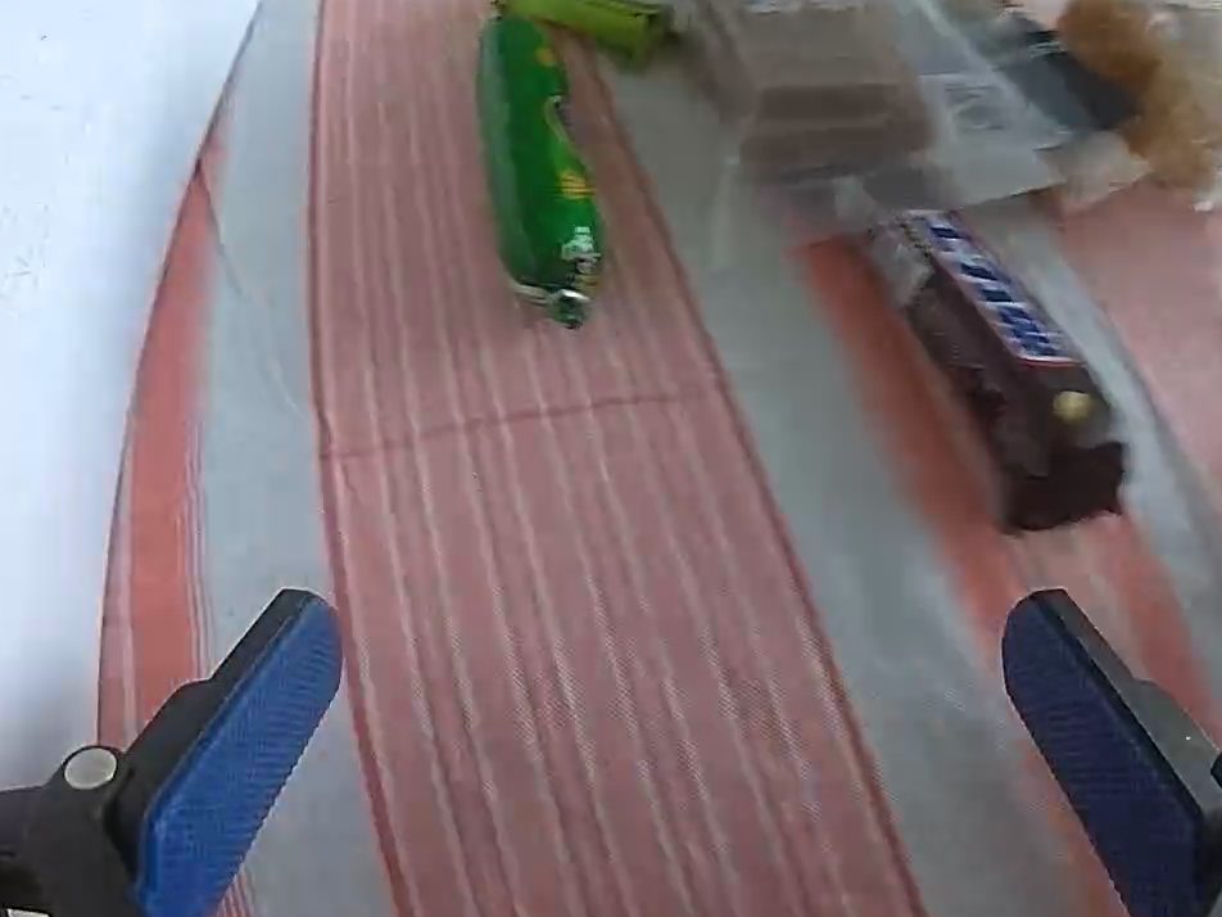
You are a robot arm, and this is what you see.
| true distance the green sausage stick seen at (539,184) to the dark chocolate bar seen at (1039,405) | 0.114 m |
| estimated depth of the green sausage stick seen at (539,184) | 0.164 m |
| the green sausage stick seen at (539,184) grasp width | 0.021 m |
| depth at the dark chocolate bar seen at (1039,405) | 0.147 m |
